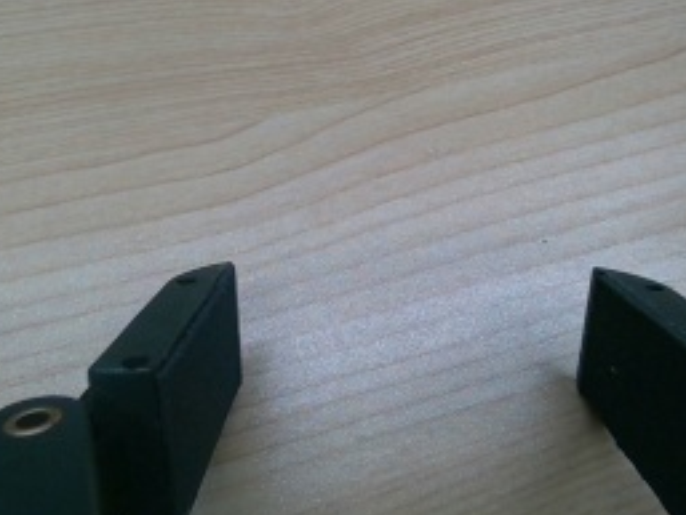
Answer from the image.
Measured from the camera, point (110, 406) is 7 centimetres away.
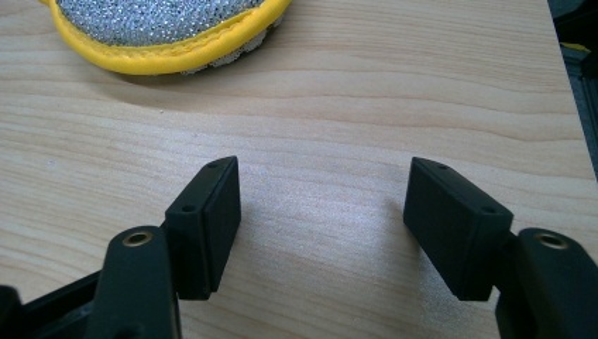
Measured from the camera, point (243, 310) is 10 centimetres away.
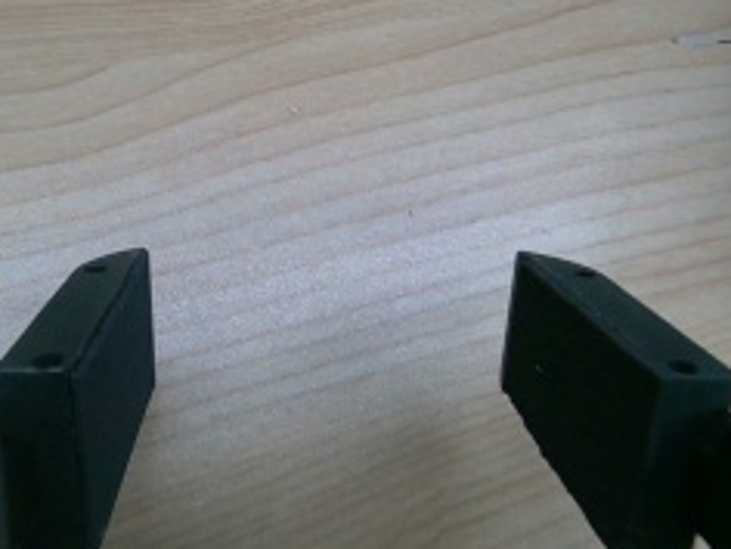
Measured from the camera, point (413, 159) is 15 centimetres away.
